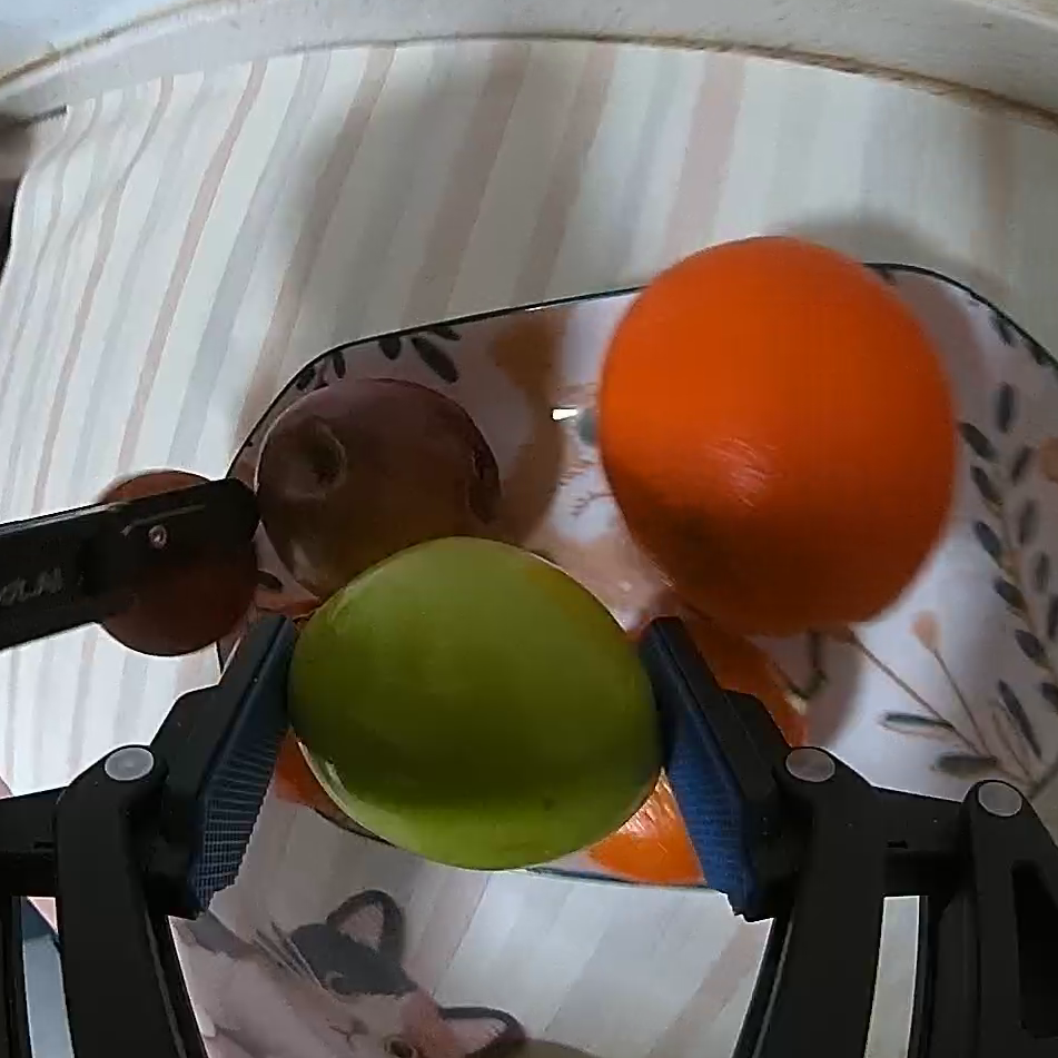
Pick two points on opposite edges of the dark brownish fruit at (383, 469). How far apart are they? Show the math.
Real size ≈ 6.1 cm
Endpoints: (262, 515), (480, 433)
Size in the image = √((480 − 262)² + (515 − 433)²) = 233 px
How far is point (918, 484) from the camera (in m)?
0.103
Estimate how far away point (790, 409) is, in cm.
10.6
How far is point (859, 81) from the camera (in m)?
0.171
